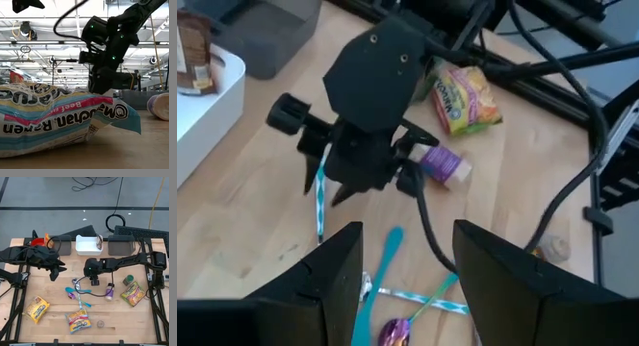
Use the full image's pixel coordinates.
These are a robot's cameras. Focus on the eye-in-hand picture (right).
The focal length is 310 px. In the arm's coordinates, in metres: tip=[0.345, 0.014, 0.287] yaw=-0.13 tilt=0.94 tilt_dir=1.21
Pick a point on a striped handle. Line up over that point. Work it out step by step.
Striped handle: at (319, 192)
Where the gripper would land: (308, 326)
Offset right in the image ≈ -0.006 m, ignoring height (the point only appears right of the landing spot because of the viewpoint)
Offset up in the image ≈ 0.164 m
Image right, in the arm's axes = (cos(yaw), sin(yaw)) = (cos(-0.13), sin(-0.13)) = (0.992, -0.130)
Image up, in the arm's axes = (-sin(yaw), cos(yaw)) = (0.130, 0.992)
Move = offset right × image right + offset up × image up = -0.006 × (0.992, -0.130) + 0.164 × (0.130, 0.992) = (0.015, 0.163) m
Goal = tip + move = (0.345, 0.014) + (0.015, 0.163) = (0.360, 0.177) m
Distance to move = √(0.015² + 0.163²) = 0.164 m
Already lined up (within 0.02 m)? 0.164 ≥ 0.02, so no
